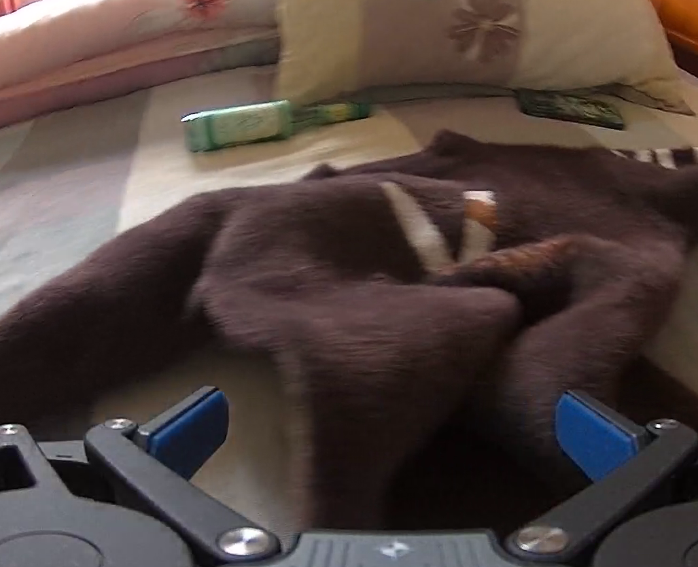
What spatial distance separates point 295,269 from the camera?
340 millimetres

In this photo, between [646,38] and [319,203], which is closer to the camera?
[319,203]

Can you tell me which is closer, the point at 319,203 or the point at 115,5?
the point at 319,203

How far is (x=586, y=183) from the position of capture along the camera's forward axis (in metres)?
0.47

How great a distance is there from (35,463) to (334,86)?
0.62 m

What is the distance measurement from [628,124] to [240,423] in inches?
25.16

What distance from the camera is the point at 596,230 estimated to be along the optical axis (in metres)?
0.41

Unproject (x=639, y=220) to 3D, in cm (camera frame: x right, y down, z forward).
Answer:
(26.7, -5.8, 41.5)

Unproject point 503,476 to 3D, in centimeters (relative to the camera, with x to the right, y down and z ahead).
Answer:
(8.4, 10.7, 25.9)

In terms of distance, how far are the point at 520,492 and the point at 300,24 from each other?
602 millimetres

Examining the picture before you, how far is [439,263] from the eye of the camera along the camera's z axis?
0.39 meters

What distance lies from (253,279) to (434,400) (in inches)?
5.84

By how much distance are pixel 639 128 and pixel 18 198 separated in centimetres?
83.5

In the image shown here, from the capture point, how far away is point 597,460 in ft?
0.35

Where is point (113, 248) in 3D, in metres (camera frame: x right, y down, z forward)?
(-0.177, -0.025, 0.352)

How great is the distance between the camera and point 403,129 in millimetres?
602

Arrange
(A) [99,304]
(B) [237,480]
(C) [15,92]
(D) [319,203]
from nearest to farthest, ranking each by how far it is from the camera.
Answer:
(B) [237,480], (A) [99,304], (D) [319,203], (C) [15,92]

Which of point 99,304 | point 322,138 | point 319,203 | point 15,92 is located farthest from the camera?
point 15,92

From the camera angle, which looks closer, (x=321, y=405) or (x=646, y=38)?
(x=321, y=405)

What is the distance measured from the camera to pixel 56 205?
51.9 centimetres

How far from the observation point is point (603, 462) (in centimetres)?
10.4

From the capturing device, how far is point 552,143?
0.57 meters

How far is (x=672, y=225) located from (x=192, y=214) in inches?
16.24
